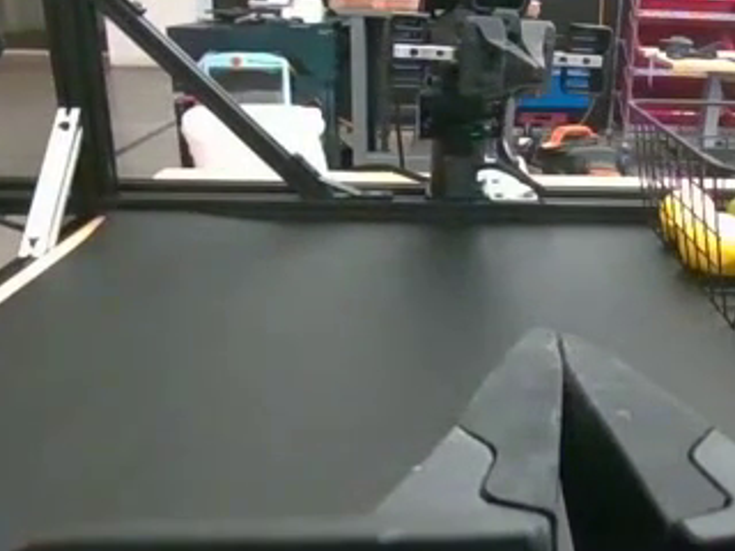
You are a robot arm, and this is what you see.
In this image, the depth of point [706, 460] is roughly 7cm.
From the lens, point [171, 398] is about 46cm away.
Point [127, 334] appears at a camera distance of 54cm.
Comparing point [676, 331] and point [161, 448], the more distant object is point [676, 331].
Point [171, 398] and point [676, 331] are 33cm apart.
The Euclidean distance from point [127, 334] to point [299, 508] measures 23cm.
